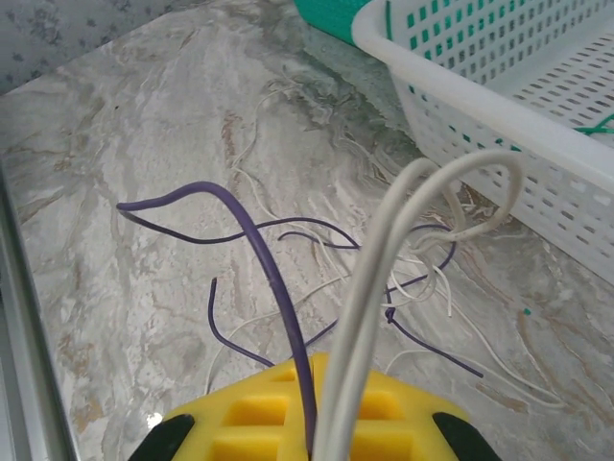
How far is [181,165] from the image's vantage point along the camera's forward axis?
0.340m

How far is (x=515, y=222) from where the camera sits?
9.45 inches

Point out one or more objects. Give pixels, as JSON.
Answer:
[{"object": "thin dark purple cable", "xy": [259, 240]}, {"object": "thin cream-white cable", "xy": [369, 288]}]

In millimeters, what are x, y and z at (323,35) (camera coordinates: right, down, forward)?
(18, -226, 431)

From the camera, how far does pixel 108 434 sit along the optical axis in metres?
0.211

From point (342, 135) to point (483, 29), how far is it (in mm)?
128

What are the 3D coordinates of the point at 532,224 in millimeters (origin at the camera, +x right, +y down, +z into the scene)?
(133, -4, 220)

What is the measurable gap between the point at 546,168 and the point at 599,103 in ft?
0.561

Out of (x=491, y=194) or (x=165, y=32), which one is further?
(x=165, y=32)

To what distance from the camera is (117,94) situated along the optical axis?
0.442 metres

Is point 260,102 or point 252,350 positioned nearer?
point 252,350

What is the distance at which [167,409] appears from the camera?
0.699 ft

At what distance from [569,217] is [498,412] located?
10.1cm

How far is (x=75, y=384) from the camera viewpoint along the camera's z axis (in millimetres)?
233

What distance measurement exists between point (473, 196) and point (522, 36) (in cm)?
14.6

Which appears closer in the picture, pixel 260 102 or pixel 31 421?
pixel 31 421

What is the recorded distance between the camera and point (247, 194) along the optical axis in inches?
11.87

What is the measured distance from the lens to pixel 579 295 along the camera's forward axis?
0.205 meters
